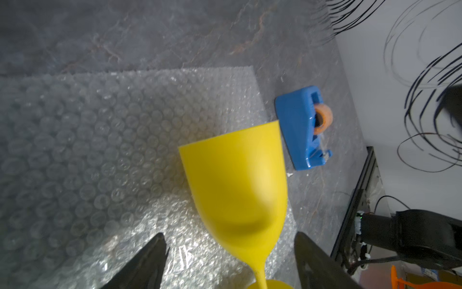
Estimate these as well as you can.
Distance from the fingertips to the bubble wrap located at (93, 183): 10.2 centimeters.
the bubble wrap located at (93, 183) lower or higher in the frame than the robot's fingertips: Higher.
